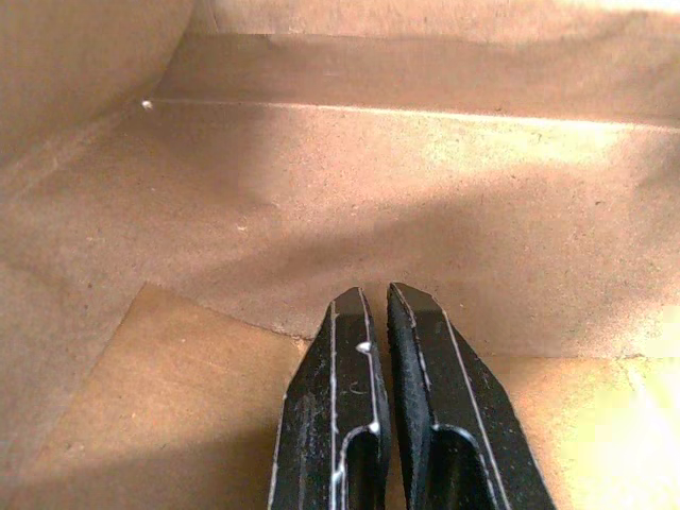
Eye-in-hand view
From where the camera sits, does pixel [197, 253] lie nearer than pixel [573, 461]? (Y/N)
N
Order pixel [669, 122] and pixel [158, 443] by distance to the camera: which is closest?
Pixel [158, 443] is nearer.
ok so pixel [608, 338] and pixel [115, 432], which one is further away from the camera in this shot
Pixel [608, 338].
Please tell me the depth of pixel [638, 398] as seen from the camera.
That's 0.093m.
